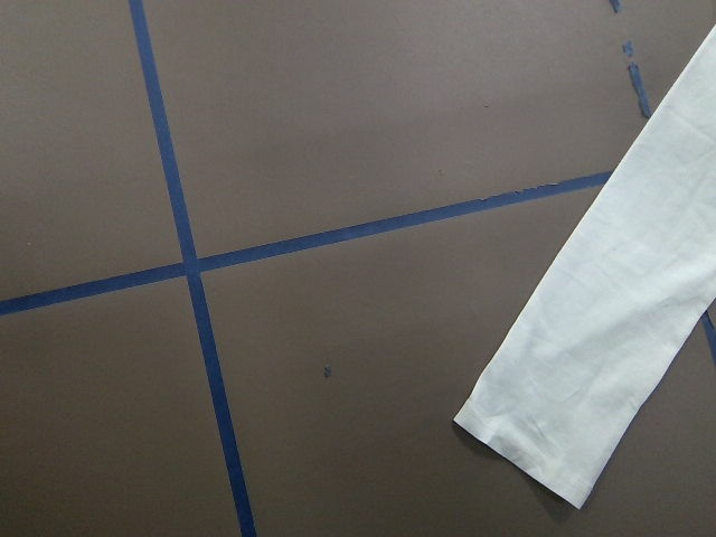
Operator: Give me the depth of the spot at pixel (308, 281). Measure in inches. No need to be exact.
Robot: 16
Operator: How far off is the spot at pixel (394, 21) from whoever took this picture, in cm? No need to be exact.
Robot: 43
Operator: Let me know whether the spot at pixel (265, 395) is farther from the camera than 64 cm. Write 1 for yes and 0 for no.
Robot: 0
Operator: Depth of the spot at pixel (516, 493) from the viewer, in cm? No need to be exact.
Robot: 39
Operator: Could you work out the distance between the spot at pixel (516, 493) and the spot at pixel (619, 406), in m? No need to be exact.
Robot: 0.11
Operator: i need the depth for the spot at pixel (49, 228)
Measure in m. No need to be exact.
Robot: 0.37
